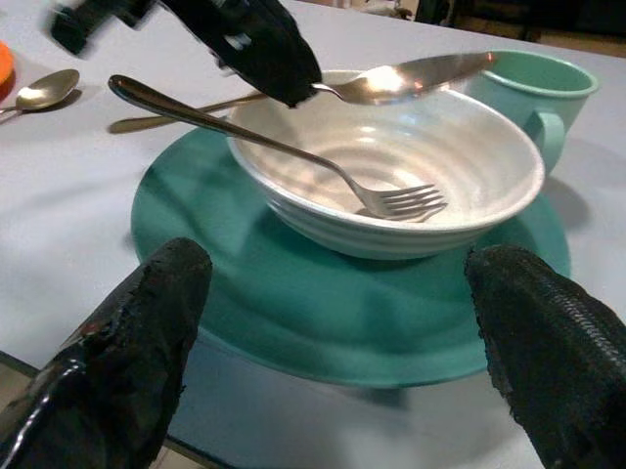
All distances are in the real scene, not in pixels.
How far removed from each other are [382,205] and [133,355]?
18.7cm

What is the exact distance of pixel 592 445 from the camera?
2.38 inches

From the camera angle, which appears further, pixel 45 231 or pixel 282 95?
pixel 45 231

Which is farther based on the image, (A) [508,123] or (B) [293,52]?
(A) [508,123]

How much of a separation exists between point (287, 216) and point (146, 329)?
120 mm

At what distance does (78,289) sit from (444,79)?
213mm

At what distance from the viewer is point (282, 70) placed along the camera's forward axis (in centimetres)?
16.4

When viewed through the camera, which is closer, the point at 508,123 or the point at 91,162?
the point at 508,123

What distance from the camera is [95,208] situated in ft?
0.820

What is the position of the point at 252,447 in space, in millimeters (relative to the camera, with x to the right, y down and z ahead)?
(-23, 84, 155)

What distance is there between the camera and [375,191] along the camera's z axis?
0.242 m

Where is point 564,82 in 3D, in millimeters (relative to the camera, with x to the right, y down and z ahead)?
(181, -106, 283)

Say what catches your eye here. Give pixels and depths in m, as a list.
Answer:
- teal plate (293, 323): 0.184 m
- fork (399, 202): 0.236 m

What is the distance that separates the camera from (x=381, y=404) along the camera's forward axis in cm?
17.1

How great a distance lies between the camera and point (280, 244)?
8.73 inches

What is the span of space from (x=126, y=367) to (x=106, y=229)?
20.0 centimetres

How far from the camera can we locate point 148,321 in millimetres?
67

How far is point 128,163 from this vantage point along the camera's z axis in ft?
0.944
